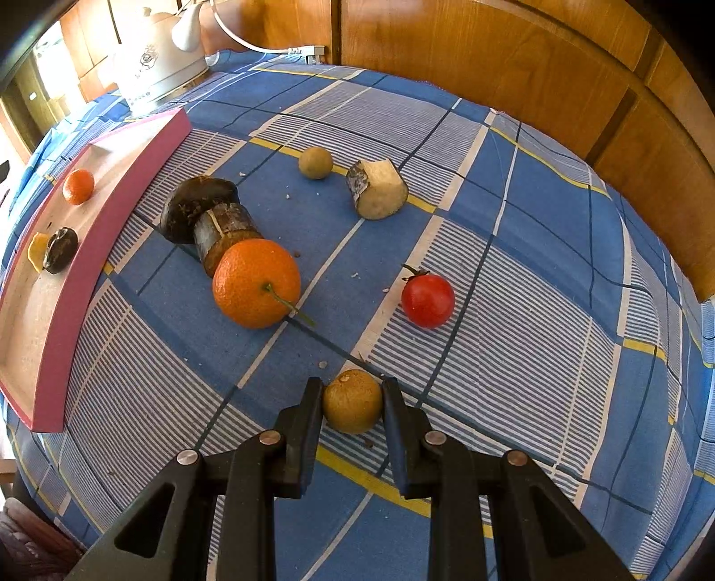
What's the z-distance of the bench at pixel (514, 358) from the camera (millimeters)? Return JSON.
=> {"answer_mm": 132}
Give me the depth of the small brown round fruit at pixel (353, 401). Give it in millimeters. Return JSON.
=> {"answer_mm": 105}
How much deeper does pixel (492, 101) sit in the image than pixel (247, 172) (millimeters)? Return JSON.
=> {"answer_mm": 65}
